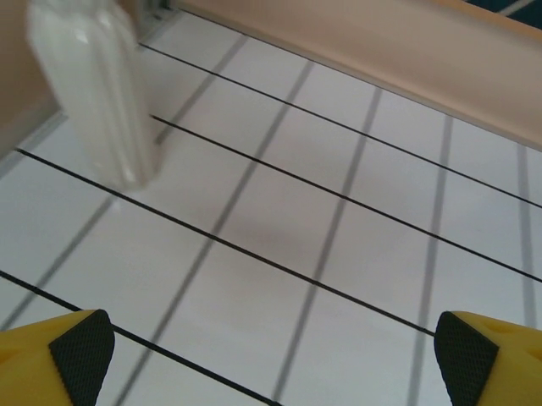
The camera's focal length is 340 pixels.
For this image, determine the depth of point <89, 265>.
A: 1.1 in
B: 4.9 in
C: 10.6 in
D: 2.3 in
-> C
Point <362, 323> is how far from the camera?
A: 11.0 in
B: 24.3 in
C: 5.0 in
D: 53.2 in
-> A
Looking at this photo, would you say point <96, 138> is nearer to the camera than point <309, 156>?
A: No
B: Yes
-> B
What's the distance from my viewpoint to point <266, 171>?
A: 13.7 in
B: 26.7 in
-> A
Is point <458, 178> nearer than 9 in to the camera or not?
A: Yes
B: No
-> B
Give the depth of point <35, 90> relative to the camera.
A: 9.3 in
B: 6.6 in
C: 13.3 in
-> C
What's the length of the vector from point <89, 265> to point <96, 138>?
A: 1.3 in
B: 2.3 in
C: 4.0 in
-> C
